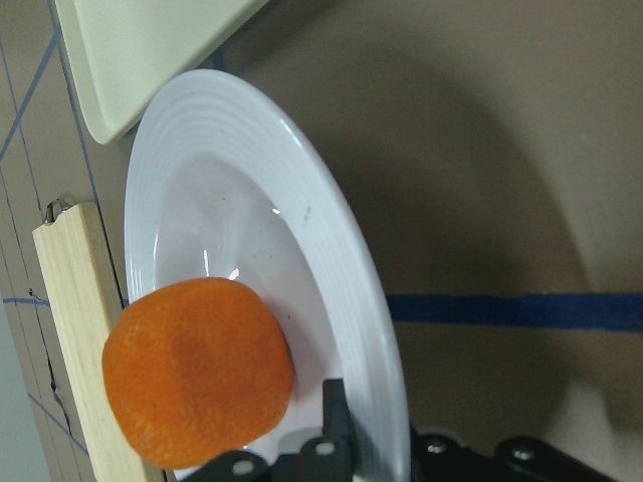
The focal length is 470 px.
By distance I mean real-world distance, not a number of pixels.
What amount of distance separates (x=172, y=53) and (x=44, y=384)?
84.5cm

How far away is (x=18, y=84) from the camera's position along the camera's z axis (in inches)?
21.52

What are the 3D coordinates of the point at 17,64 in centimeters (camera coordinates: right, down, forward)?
(-35.0, -20.2, 53.0)

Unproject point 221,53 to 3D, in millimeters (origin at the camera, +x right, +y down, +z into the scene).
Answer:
(-48, -88, 219)

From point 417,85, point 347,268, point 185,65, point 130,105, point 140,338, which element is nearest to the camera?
point 347,268

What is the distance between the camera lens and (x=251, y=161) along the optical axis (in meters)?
0.139

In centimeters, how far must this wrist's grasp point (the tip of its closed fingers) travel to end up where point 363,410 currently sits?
5.4

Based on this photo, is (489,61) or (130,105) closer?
(489,61)

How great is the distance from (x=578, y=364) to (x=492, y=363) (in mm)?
25

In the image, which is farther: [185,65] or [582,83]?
[185,65]

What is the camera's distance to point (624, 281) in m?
0.111

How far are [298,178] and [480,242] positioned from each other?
5.7cm

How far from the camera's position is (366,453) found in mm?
114

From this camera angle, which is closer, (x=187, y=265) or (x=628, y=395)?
(x=628, y=395)

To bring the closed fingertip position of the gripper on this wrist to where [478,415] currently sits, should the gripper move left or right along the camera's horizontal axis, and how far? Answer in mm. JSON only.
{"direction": "right", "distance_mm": 37}

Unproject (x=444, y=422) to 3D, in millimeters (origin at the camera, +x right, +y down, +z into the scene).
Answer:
(41, 61, 158)

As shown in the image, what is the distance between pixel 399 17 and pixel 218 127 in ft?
0.218

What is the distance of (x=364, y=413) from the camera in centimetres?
11.0

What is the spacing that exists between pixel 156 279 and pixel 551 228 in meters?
0.200

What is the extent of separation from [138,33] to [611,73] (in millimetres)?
258

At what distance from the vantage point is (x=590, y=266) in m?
0.116

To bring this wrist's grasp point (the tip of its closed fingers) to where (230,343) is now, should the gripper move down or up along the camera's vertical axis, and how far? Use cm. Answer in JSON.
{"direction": "up", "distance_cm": 1.9}

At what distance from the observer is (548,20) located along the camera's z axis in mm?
112

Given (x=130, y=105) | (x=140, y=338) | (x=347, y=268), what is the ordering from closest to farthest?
(x=347, y=268) → (x=140, y=338) → (x=130, y=105)

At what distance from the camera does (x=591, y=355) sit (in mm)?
120

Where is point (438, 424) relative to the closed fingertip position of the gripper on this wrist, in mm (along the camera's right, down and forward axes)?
(28, 5, 0)

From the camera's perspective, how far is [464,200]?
5.43 inches
